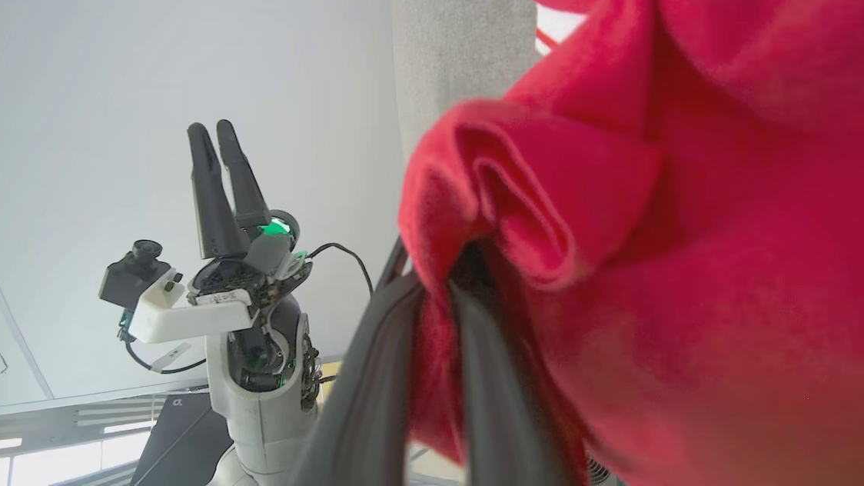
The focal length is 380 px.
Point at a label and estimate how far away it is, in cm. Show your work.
Location: (237, 294)
Edge pixels: (196, 296), (250, 297)
Span in the image = sqrt((250 - 196)**2 + (297 - 296)**2) = 54 px
True span ~ 3.2 cm
Depth = focal length * true span / span in the image = 380 * 3.2 / 54 = 22.5 cm
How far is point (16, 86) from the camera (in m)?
0.572
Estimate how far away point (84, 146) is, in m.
0.620
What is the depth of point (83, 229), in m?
0.658
